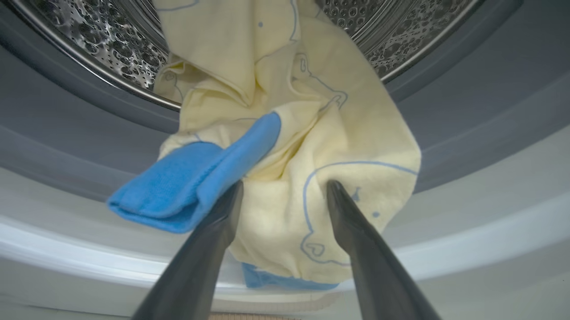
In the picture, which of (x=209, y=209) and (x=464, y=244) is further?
(x=464, y=244)

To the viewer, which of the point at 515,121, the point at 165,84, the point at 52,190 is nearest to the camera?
the point at 515,121

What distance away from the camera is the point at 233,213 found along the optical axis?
87 mm

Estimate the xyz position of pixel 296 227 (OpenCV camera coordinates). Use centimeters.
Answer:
(0.7, 3.5, 10.5)

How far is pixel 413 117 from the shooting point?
0.390ft

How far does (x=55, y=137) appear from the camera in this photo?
10.5cm

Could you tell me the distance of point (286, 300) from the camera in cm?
22.1

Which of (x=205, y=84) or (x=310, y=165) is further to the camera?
(x=205, y=84)

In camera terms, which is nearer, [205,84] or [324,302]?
[205,84]

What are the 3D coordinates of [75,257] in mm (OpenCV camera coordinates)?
(-150, 75, 151)

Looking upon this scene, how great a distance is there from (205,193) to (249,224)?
30 millimetres

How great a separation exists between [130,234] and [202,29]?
0.16 m

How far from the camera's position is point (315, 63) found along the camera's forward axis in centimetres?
16.4

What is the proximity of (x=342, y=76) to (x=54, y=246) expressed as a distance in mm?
236

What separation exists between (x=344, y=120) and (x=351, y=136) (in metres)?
0.01

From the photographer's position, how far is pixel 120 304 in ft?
0.71

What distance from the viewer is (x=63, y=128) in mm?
110

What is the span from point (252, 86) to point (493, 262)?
208mm

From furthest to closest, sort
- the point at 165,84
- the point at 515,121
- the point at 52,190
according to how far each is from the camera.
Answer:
the point at 165,84 → the point at 52,190 → the point at 515,121

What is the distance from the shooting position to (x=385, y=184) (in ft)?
0.33

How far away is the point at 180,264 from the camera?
62mm

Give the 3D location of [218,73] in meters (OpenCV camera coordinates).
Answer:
(-0.045, -0.056, 0.151)

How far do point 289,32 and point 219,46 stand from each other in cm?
5.1
